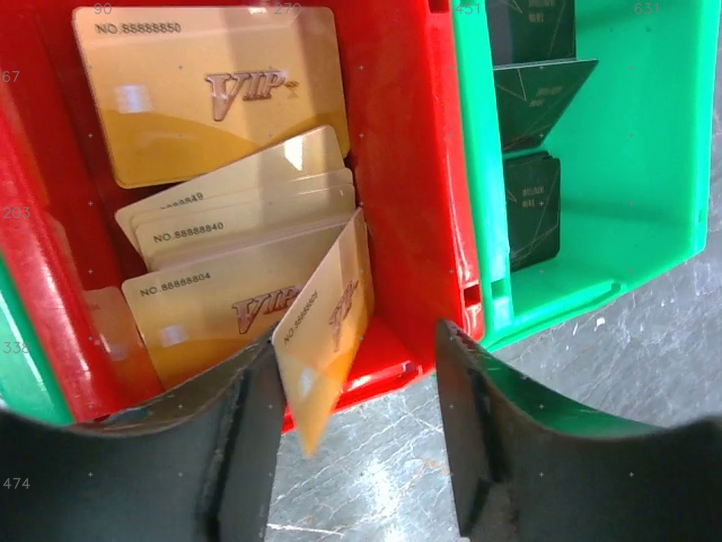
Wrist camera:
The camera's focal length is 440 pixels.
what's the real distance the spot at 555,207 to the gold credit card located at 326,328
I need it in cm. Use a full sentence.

A straight line from the spot at 555,207 to the gold credit card located at 326,328 would be 15.8 cm long.

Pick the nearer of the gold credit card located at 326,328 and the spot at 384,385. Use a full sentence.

Between the gold credit card located at 326,328 and the spot at 384,385, the lens is nearest to the gold credit card located at 326,328.

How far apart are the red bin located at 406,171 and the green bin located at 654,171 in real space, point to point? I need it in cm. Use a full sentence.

Measured in 3D, the distance from the red bin located at 406,171 to the green bin located at 654,171 is 12.4 cm.

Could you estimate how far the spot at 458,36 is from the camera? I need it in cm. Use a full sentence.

The camera sees the spot at 458,36 at a depth of 12.4 cm.

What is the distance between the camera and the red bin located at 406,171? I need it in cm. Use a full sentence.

The red bin located at 406,171 lies at roughly 14.9 cm from the camera.

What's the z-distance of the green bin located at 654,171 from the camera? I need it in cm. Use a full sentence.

Relative to the camera, the green bin located at 654,171 sits at a depth of 19.4 cm.

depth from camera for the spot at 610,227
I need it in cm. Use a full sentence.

The camera depth at the spot at 610,227 is 22.2 cm.

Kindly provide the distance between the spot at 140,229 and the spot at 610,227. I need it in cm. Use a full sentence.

The 3D distance between the spot at 140,229 and the spot at 610,227 comes to 21.4 cm.

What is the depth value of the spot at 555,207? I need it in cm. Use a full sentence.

Along the camera's viewing axis, the spot at 555,207 is 24.3 cm out.

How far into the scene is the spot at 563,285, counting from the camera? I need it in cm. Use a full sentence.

The z-distance from the camera to the spot at 563,285 is 22.5 cm.

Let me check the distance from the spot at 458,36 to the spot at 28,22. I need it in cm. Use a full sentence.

The estimated distance from the spot at 28,22 to the spot at 458,36 is 12.7 cm.

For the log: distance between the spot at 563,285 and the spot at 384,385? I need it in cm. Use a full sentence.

The distance separating the spot at 563,285 and the spot at 384,385 is roughly 11.0 cm.

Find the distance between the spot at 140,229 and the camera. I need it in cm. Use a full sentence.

From where the picture was taken, the spot at 140,229 is about 15.6 cm away.

